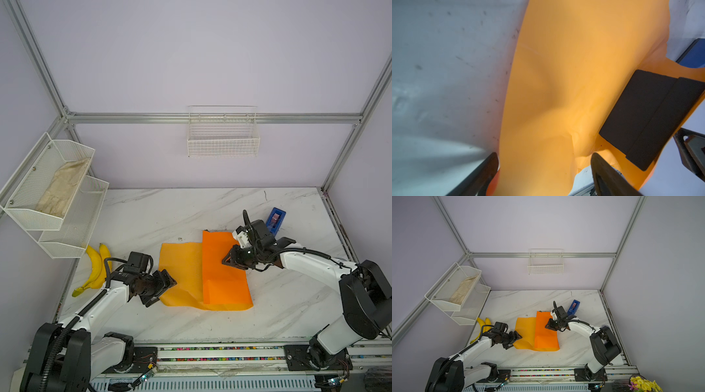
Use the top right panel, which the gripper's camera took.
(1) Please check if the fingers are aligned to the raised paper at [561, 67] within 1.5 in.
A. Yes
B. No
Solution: B
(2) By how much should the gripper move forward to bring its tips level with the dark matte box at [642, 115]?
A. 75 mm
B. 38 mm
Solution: A
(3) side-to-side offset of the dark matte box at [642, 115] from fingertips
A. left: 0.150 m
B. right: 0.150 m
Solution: B
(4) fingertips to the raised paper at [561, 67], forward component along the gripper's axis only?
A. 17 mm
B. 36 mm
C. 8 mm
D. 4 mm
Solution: B
